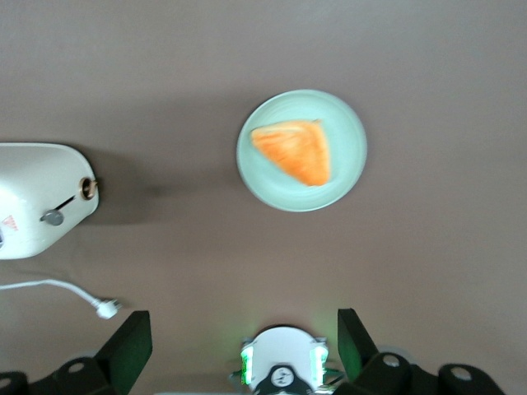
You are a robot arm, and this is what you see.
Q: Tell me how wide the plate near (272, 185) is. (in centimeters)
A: Looks like 20.7 cm.
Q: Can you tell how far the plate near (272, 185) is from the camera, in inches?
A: The depth is 21.3 in.
